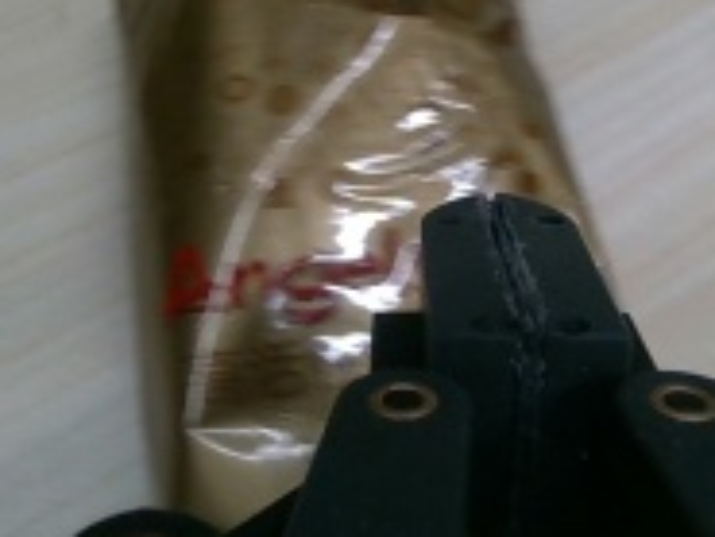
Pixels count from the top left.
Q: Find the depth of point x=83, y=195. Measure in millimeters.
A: 180
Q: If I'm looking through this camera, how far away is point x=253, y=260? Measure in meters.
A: 0.147
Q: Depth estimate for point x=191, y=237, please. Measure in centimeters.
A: 15.5
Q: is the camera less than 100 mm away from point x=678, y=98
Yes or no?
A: no
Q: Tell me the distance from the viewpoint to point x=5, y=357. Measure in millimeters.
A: 167
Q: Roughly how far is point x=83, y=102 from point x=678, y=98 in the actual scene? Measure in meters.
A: 0.135
